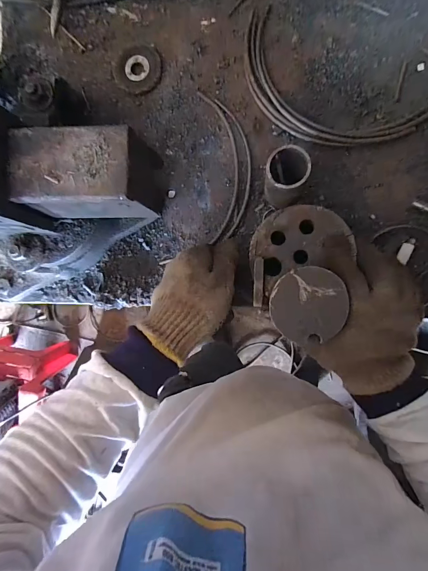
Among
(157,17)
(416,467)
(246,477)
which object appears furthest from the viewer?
(157,17)

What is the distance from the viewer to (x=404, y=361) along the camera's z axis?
312 millimetres

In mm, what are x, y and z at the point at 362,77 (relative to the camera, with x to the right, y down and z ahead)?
(167, -235, 360)

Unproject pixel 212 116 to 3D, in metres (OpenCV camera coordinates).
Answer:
(-0.002, -0.206, 0.389)

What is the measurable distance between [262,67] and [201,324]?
313 millimetres

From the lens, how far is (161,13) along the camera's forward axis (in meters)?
0.397

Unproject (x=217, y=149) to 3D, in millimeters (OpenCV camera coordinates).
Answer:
(5, -167, 389)

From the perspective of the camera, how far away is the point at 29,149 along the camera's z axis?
27.5 centimetres

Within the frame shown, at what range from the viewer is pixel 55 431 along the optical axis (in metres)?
0.253

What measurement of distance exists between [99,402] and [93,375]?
26 millimetres

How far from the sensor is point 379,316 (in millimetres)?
299

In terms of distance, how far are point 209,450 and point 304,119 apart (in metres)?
0.360

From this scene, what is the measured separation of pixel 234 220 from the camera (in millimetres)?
382

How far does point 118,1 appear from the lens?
0.402 m

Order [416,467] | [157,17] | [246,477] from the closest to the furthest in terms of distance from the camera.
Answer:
1. [246,477]
2. [416,467]
3. [157,17]

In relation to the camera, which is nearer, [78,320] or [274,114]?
[274,114]

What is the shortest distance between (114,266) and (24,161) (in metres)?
0.154

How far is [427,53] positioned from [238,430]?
1.447ft

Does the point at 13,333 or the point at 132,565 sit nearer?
the point at 132,565

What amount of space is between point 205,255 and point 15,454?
22.5cm

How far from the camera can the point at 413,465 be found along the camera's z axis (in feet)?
1.005

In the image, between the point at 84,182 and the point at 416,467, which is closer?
the point at 84,182

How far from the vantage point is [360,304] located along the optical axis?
0.977 ft
